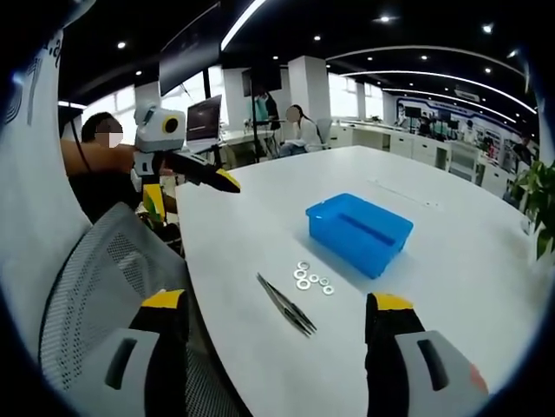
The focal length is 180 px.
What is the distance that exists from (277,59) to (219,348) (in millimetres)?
5016

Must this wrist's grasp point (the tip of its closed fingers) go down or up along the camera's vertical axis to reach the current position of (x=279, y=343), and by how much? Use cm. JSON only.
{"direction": "down", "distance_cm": 8.6}

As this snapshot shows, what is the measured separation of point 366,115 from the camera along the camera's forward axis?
16.297 feet

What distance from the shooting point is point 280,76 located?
1.516m

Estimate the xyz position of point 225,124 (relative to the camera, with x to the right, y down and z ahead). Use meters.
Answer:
(-1.260, -2.048, 3.803)

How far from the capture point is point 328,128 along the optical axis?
237.8 cm

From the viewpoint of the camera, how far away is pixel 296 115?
2204mm

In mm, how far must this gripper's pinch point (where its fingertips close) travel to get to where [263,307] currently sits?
113

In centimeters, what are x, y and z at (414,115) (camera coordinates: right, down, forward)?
(354.4, -255.5, 332.0)

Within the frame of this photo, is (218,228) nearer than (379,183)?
Yes

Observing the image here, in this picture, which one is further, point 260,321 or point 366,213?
point 366,213

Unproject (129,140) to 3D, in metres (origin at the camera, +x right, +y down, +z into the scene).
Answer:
(-3.375, -1.630, 2.867)

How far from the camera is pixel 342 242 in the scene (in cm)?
26.9

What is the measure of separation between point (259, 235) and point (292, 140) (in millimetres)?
2148

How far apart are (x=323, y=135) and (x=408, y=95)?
5176 mm

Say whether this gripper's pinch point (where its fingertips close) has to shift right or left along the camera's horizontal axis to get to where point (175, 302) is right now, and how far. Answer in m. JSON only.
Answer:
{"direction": "left", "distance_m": 0.064}

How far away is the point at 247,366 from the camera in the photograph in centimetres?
14.4

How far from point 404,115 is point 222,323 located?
5.453 m

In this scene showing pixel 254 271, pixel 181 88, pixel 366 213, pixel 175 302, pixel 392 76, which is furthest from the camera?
pixel 392 76

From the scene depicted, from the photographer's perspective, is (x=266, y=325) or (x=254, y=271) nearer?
(x=266, y=325)

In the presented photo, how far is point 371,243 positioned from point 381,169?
50.7 cm

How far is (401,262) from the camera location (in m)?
0.250

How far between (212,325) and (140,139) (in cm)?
26.8

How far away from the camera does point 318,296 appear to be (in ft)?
0.735

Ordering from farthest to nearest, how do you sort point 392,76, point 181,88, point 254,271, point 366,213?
1. point 392,76
2. point 181,88
3. point 366,213
4. point 254,271

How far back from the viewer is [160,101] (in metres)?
2.914

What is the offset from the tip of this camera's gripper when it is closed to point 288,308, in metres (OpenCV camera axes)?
(0.008, 0.061, 0.086)
